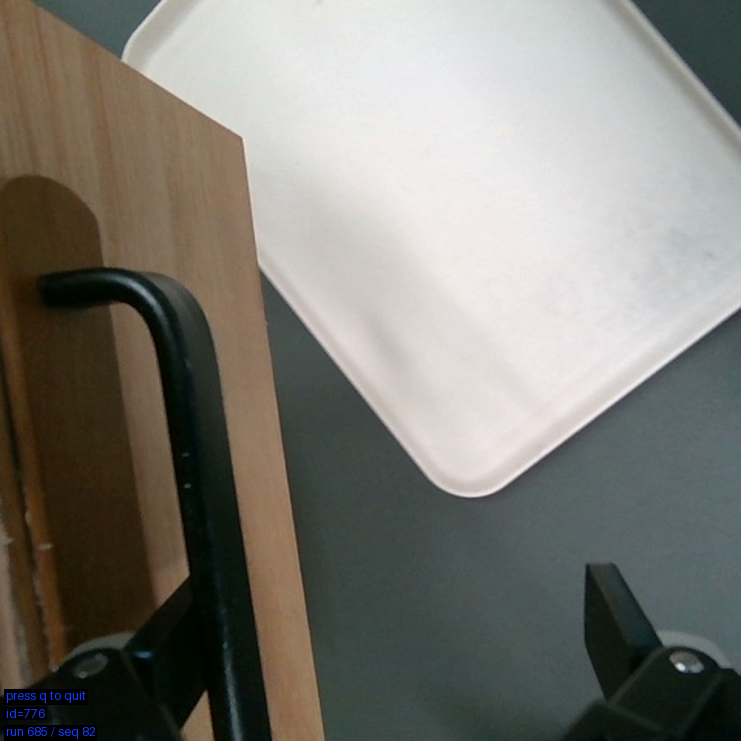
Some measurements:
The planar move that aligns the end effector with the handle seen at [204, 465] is 3.7 cm left and 3.9 cm up.
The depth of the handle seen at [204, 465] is 11.8 cm.
